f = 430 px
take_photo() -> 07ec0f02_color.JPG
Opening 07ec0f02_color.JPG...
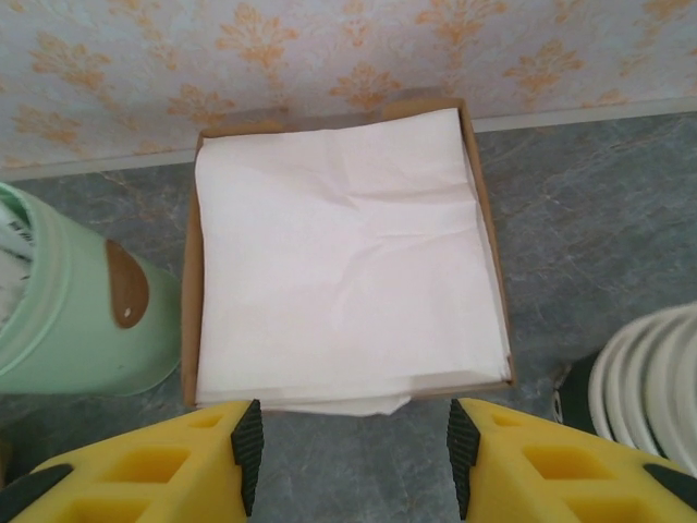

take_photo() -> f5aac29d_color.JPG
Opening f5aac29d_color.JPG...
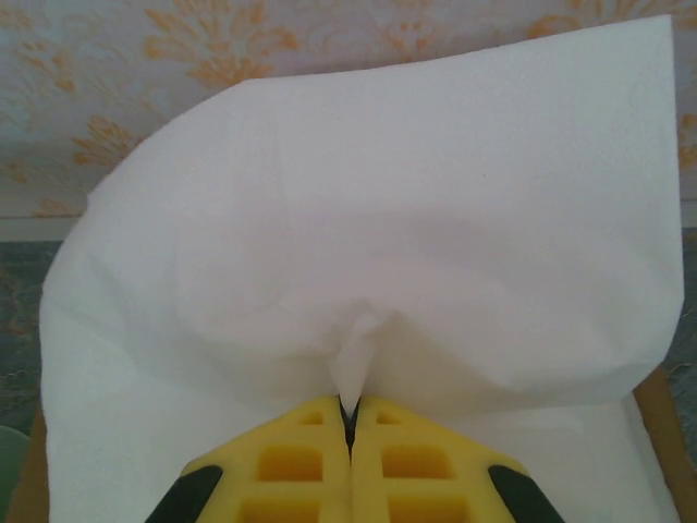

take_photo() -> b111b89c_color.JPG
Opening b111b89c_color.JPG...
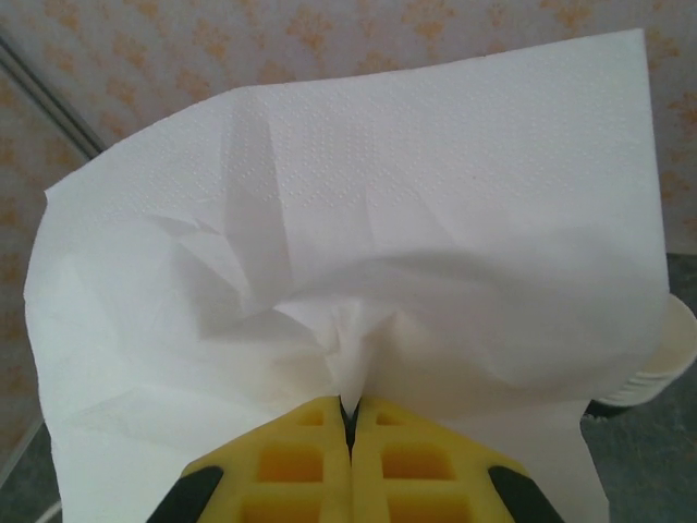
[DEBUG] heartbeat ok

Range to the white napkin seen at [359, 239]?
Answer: 11.0 cm
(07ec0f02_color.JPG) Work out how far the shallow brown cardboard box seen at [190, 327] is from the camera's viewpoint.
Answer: 28.7 cm
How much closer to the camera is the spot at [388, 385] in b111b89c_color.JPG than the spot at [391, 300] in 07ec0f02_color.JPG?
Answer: 17.8 cm
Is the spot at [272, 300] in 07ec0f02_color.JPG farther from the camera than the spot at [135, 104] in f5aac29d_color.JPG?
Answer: yes
